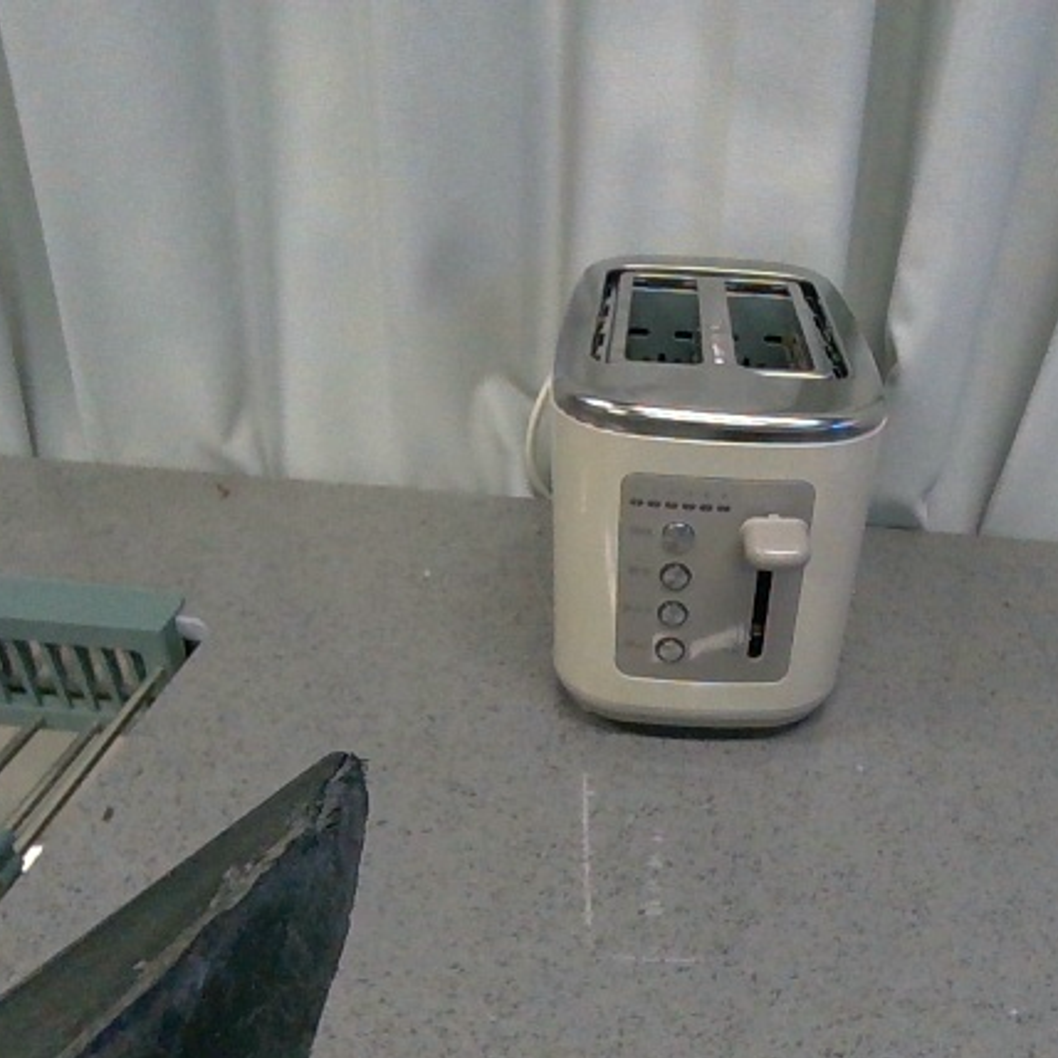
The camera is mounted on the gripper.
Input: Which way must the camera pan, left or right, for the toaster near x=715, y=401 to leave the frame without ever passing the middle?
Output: left
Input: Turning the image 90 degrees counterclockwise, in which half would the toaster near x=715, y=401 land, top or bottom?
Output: top
